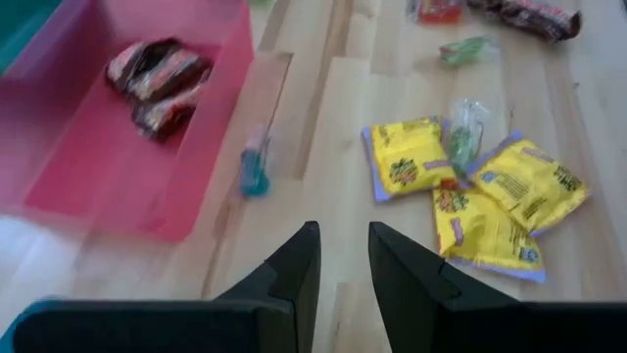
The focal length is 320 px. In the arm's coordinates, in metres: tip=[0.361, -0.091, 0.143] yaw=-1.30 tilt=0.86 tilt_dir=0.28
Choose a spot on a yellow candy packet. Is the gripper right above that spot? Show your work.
Yellow candy packet: pixel (412, 162)
Going straight down, the gripper lands at: (334, 301)
Gap right in the picture ~ 0.067 m
Gap up in the picture ~ 0.105 m
Picture right, in the arm's axes = (cos(yaw), sin(yaw)) = (cos(-1.30), sin(-1.30)) = (0.267, -0.964)
Picture up, in the arm's axes = (-sin(yaw), cos(yaw)) = (0.964, 0.267)
Move = gap right * picture right + gap up * picture up = 0.067 * (0.267, -0.964) + 0.105 * (0.964, 0.267) = (0.119, -0.037) m
New position = tip + move = (0.361, -0.091) + (0.119, -0.037) = (0.480, -0.128) m
Distance to move = sqrt(0.119**2 + (-0.037)**2) = 0.125 m
Lined up (within 0.02 m)? 0.125 >= 0.02, so no
